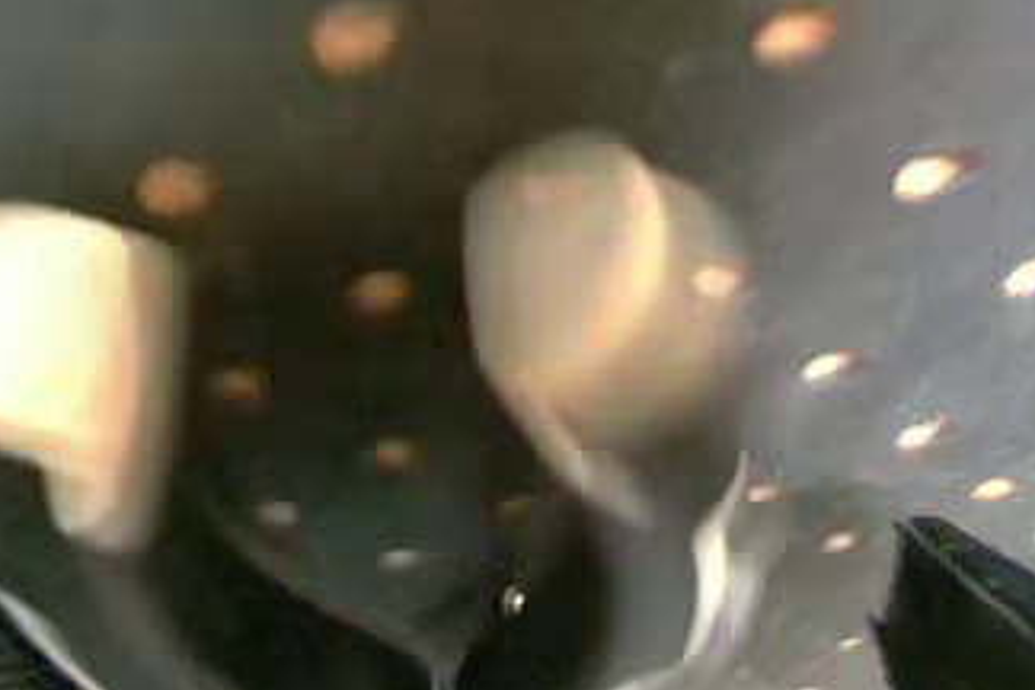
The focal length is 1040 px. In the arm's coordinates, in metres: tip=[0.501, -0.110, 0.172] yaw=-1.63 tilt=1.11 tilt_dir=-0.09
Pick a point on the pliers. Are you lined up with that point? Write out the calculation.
Pliers: pixel (595, 285)
Spot straight below the gripper: (444, 687)
Offset right in the picture ≈ 0.007 m
Offset up in the picture ≈ 0.008 m
Picture right, in the arm's axes = (cos(yaw), sin(yaw)) = (cos(-1.63), sin(-1.63)) = (-0.059, -0.998)
Picture up, in the arm's axes = (-sin(yaw), cos(yaw)) = (0.998, -0.059)
Move = offset right * picture right + offset up * picture up = 0.007 * (-0.059, -0.998) + 0.008 * (0.998, -0.059) = (0.008, -0.007) m
New position = tip + move = (0.501, -0.110) + (0.008, -0.007) = (0.509, -0.117) m
Length of the move = sqrt(0.008^2 + (-0.007)^2) = 0.011 m
Lined up (within 0.02 m)? 0.011 < 0.02, so yes
